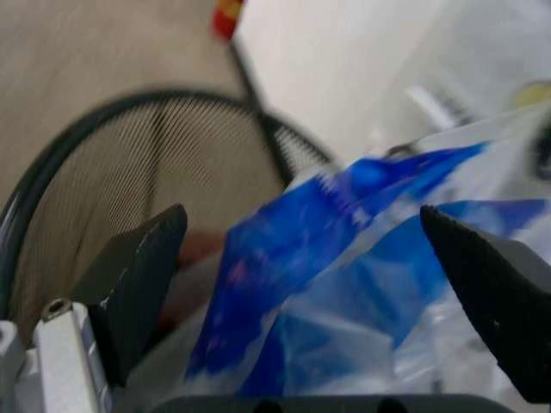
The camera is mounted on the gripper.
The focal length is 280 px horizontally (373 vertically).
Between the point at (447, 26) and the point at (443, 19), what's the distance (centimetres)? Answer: Somewhere around 0.8 centimetres.
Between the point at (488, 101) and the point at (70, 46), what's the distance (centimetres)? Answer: Somewhere around 78.8 centimetres.
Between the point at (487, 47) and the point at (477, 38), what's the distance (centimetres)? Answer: Somewhere around 1.4 centimetres.
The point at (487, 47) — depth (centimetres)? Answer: The camera is 29.7 centimetres from the point at (487, 47).
